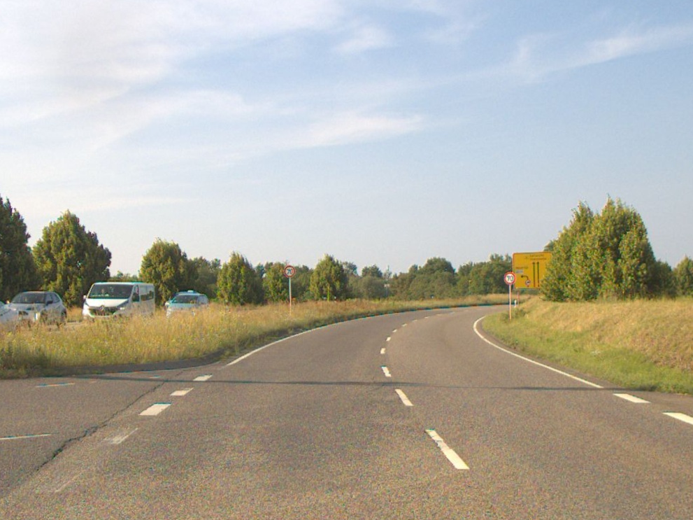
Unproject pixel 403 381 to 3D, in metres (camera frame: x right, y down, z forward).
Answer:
(1.06, 2.15, 21.10)

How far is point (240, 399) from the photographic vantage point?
1707 centimetres

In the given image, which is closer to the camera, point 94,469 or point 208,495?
point 208,495

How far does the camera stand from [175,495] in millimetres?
8669

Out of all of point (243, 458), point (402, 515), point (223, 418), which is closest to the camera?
point (402, 515)

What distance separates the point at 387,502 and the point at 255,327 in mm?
31627

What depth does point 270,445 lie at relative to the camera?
1182 centimetres

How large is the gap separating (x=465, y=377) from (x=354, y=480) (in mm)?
12732

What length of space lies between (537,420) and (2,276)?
62630 millimetres

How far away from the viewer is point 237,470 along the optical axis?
9921 millimetres

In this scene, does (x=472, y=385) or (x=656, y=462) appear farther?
(x=472, y=385)

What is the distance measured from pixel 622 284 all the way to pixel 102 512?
4685cm

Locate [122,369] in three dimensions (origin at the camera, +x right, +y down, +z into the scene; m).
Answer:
(-4.39, 2.05, 21.91)

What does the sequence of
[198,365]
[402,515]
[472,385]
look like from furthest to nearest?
1. [198,365]
2. [472,385]
3. [402,515]

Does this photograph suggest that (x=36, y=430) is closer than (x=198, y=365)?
Yes

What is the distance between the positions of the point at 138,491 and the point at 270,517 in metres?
1.49

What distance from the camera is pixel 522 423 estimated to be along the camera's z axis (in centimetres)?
1410

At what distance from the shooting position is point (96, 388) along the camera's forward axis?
60.2ft

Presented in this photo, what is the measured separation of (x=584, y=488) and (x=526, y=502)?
3.11 ft

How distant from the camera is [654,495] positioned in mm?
9072

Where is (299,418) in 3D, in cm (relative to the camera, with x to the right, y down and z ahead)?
(-61, 196, 1461)

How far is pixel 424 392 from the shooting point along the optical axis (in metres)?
18.6

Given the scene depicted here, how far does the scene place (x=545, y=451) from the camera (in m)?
11.8
